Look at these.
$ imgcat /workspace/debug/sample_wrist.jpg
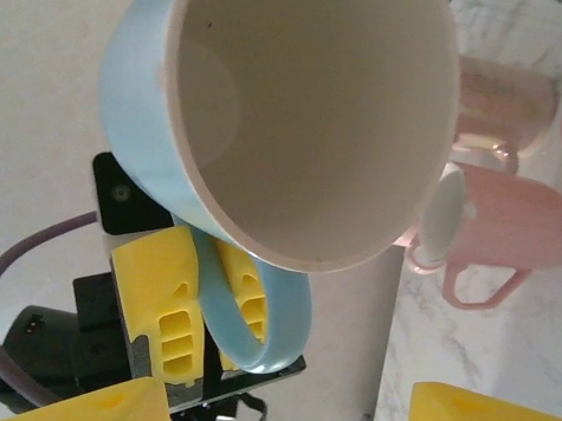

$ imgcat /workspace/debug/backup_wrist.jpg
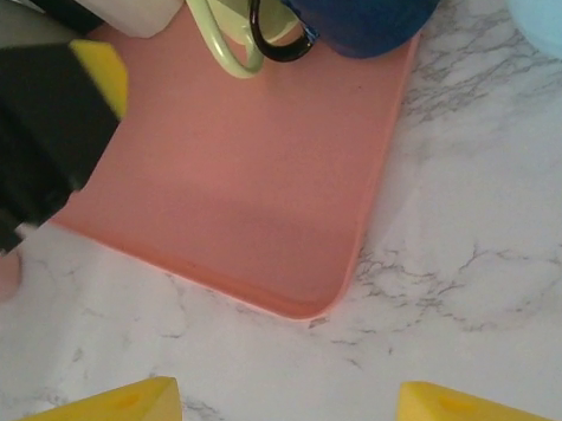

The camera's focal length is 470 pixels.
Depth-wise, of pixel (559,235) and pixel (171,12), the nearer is pixel (559,235).
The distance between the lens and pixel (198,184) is 0.355 m.
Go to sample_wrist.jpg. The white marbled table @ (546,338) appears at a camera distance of 0.392 m.
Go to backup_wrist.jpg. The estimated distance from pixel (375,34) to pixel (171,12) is 0.195 m.
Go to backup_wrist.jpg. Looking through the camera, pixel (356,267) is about 0.289 m away.
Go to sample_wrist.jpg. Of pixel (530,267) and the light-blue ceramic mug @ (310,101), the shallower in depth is the light-blue ceramic mug @ (310,101).
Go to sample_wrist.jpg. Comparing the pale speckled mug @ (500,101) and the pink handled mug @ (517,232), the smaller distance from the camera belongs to the pink handled mug.
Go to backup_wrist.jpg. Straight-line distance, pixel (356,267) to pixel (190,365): 0.145 m.
